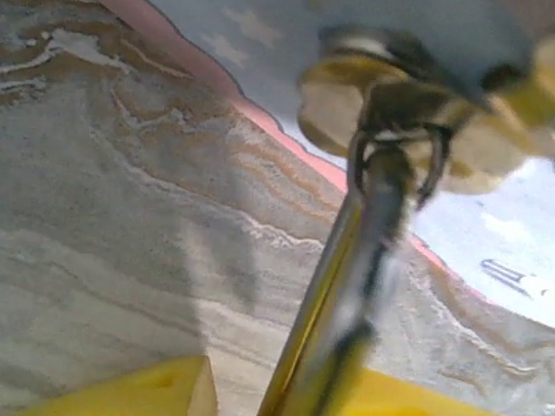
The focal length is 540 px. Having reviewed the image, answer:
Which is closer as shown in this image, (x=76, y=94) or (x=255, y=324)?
(x=76, y=94)

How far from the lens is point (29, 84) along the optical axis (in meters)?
0.072

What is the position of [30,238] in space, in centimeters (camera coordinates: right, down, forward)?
(-3.6, 0.5, 7.6)

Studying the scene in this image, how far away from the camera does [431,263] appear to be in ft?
0.377

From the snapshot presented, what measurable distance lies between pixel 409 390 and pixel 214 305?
34 mm

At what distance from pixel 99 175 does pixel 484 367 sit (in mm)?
99

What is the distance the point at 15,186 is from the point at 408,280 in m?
0.077

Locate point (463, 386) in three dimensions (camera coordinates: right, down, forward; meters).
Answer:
(0.042, 0.040, 0.128)

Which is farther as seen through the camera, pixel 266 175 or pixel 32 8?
pixel 266 175

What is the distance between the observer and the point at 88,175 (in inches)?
3.07

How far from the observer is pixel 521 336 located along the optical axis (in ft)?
0.441

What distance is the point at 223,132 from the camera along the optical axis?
0.286 feet

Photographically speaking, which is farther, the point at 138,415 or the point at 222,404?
the point at 222,404

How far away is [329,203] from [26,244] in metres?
0.052

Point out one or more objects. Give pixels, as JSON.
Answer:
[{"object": "padlock", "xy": [338, 302]}]

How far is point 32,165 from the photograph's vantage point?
2.91 inches

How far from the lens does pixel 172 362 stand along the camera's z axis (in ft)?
0.279

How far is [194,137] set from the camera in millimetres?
85
